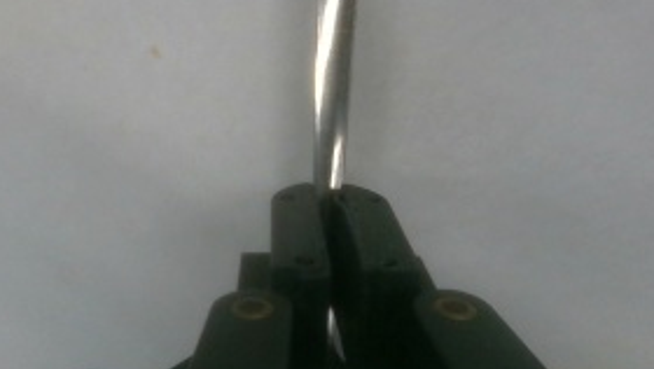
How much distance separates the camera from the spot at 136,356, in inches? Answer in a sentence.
The distance between the lens and the spot at 136,356 is 4.7 inches.
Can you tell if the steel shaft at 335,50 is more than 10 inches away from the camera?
no
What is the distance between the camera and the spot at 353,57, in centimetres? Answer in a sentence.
In camera coordinates, the spot at 353,57 has a depth of 11.4 centimetres.
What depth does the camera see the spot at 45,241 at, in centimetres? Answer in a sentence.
Relative to the camera, the spot at 45,241 sits at a depth of 11.7 centimetres.
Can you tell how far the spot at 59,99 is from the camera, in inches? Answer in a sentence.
The distance between the lens and the spot at 59,99 is 4.5 inches.
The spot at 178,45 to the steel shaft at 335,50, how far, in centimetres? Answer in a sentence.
As the crow flies, the spot at 178,45 to the steel shaft at 335,50 is 3.7 centimetres.
